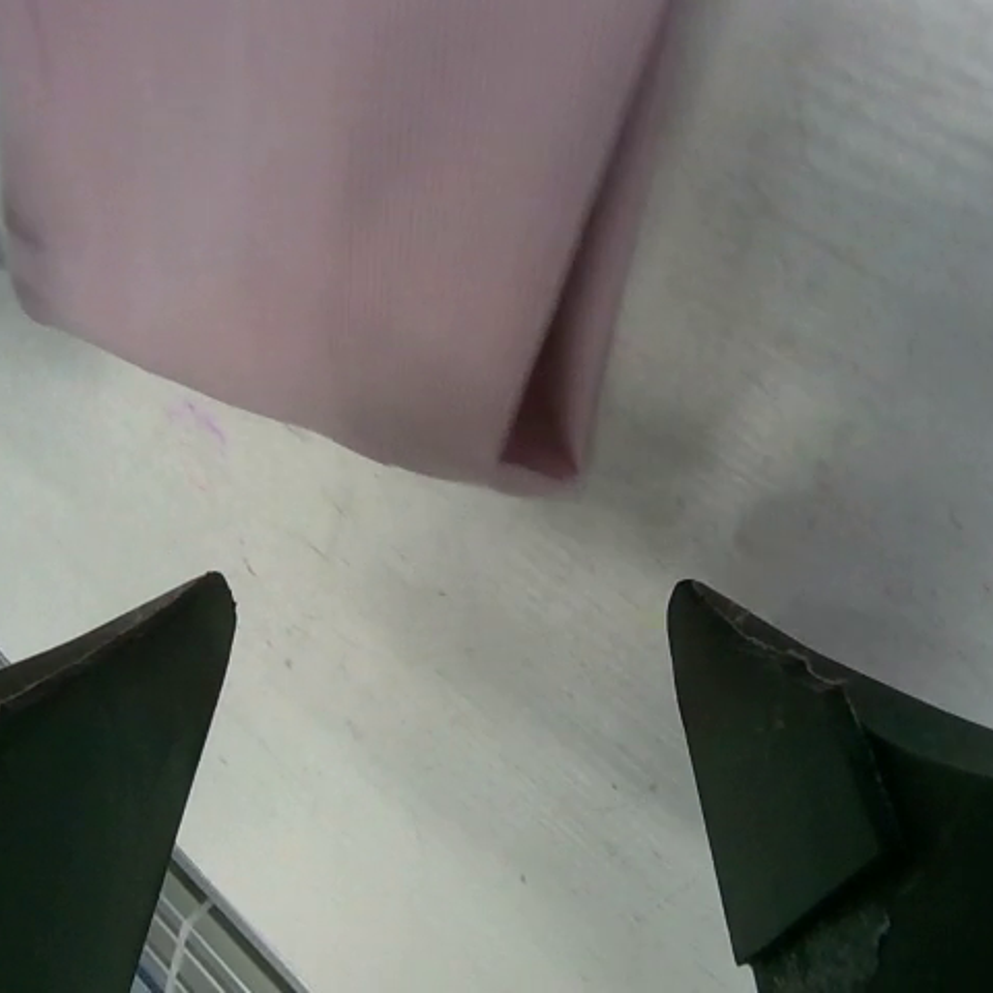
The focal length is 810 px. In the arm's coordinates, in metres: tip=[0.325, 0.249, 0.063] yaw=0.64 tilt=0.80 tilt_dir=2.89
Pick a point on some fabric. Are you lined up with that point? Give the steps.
Fabric: pixel (207, 185)
Spot straight below the gripper: (567, 530)
Error right in the picture ~ -0.088 m
Error up in the picture ~ 0.077 m
Picture right, in the arm's axes = (cos(yaw), sin(yaw)) = (cos(0.64), sin(0.64)) = (0.802, 0.597)
Picture up, in the arm's axes = (-sin(yaw), cos(yaw)) = (-0.597, 0.802)
Move = error right * picture right + error up * picture up = -0.088 * (0.802, 0.597) + 0.077 * (-0.597, 0.802) = (-0.117, 0.009) m
Goal = tip + move = (0.325, 0.249) + (-0.117, 0.009) = (0.208, 0.258) m
Length of the move = sqrt((-0.117)**2 + 0.009**2) = 0.117 m
Lined up (within 0.02 m)? 0.117 >= 0.02, so no
